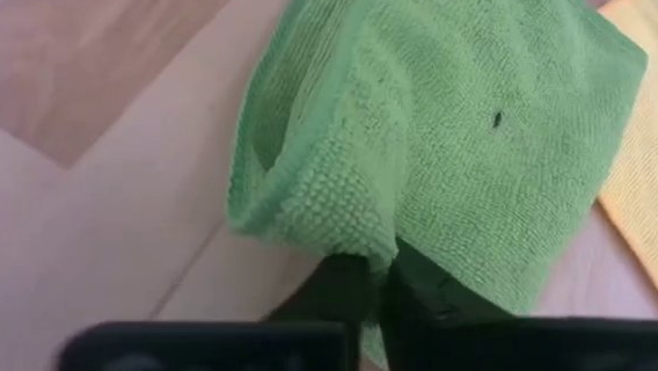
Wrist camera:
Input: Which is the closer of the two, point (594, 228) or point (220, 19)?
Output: From the camera's viewpoint, the closer of point (594, 228) and point (220, 19) is point (220, 19).
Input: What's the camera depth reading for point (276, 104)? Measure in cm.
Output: In camera coordinates, point (276, 104) has a depth of 12.2 centimeters.
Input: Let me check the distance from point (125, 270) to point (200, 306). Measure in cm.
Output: The 3D distance between point (125, 270) and point (200, 306) comes to 2.3 centimeters.
